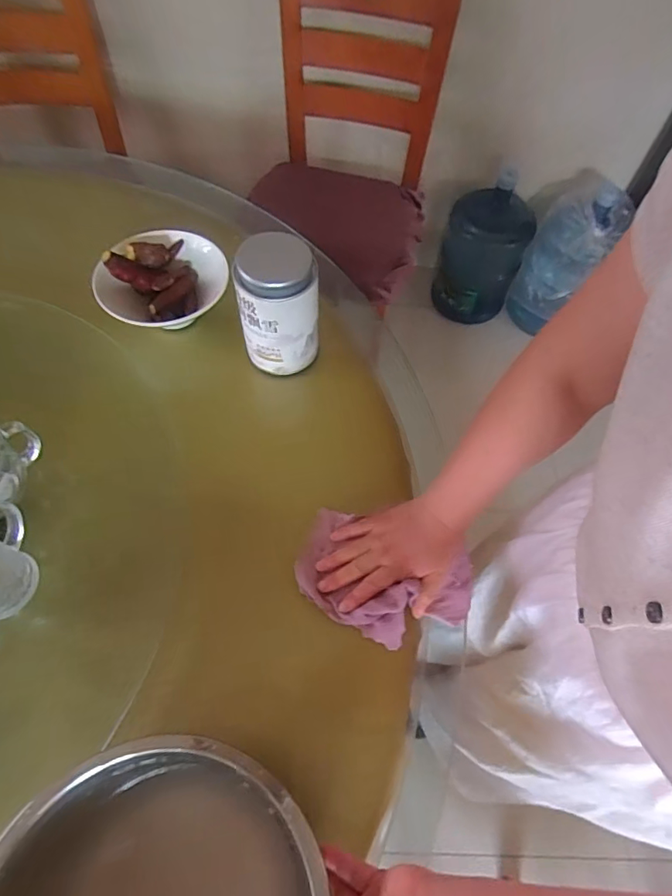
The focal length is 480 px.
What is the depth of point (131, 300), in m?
0.655
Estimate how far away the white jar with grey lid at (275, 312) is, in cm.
63.6
